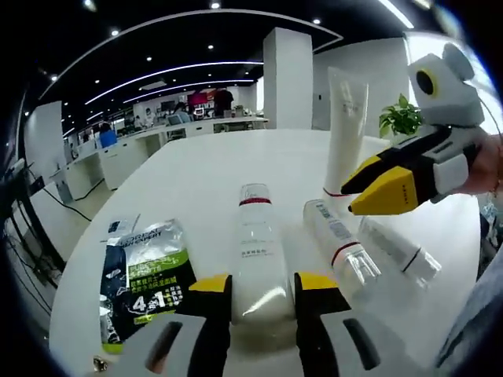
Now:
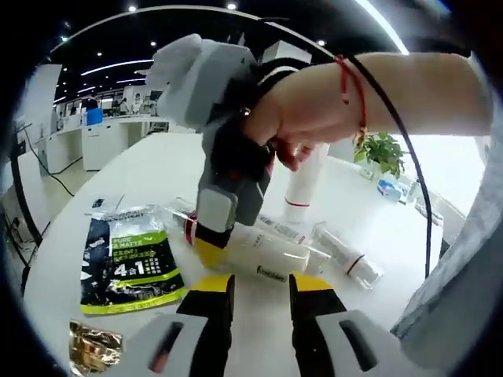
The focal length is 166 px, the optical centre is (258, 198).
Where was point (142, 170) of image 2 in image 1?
[152, 190]
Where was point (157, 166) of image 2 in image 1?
[168, 182]
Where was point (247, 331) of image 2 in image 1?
out of view
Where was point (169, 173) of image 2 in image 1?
[181, 187]
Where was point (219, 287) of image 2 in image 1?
on the gripper
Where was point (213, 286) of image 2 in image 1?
on the gripper
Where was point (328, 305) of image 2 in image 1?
on the gripper
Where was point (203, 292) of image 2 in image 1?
on the gripper
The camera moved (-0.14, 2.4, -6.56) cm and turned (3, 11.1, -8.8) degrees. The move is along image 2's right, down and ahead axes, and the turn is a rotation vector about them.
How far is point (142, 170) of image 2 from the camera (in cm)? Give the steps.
Same point in image 1: (152, 190)
Lens distortion: too large to triangulate
Depth by eye: about 31.5 cm
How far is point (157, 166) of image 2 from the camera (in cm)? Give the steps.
Same point in image 1: (168, 182)
Lens distortion: too large to triangulate
Depth by eye: about 35.1 cm
